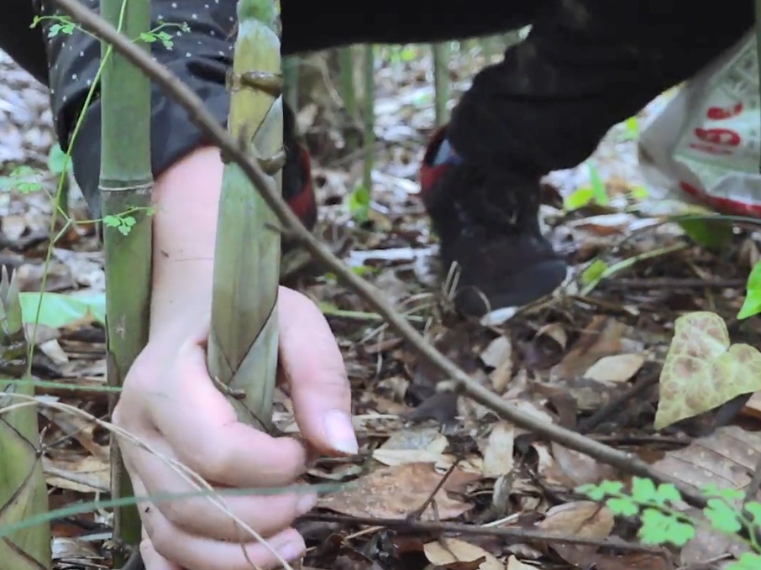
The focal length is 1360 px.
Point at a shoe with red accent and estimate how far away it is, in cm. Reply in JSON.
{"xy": [487, 231], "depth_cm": 133.3}
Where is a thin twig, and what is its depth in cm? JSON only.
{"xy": [481, 531], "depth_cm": 84.4}
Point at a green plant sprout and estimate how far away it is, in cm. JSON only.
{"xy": [73, 26], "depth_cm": 70.1}
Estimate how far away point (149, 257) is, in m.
0.79
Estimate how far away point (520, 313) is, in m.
1.25
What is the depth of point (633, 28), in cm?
119.6
